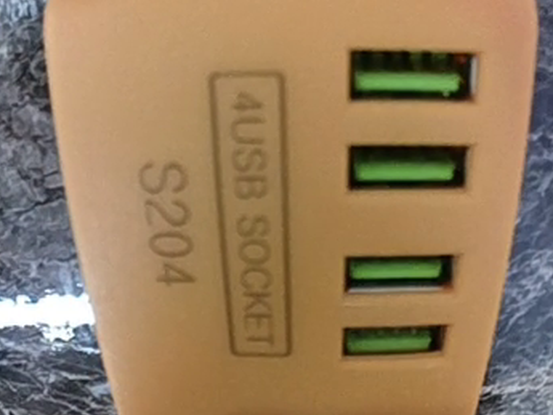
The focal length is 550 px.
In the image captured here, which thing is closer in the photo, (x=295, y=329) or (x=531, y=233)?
(x=295, y=329)

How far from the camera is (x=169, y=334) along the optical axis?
63 mm

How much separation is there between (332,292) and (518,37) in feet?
0.107

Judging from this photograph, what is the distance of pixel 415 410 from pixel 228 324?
27 mm

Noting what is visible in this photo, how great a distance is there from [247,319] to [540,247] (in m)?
0.060

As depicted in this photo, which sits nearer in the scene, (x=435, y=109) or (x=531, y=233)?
(x=435, y=109)

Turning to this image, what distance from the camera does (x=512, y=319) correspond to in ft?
0.324

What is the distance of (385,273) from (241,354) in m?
0.020

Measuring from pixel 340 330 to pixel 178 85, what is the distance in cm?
3.2

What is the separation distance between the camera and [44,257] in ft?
0.314

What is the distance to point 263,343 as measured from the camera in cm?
6.2

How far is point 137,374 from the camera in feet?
0.217

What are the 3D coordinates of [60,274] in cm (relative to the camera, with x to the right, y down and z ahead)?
(-4.0, 1.3, 9.7)

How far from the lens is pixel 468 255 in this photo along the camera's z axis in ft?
0.186

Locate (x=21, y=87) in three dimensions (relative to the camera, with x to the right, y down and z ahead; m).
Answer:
(-0.042, -0.020, 0.083)

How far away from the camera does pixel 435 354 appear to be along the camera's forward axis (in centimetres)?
6.2

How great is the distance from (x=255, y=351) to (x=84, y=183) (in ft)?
0.090

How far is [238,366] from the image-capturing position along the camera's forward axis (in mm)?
64

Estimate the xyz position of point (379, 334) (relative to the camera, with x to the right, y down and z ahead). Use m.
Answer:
(0.012, 0.015, 0.062)

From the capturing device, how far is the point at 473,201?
54mm
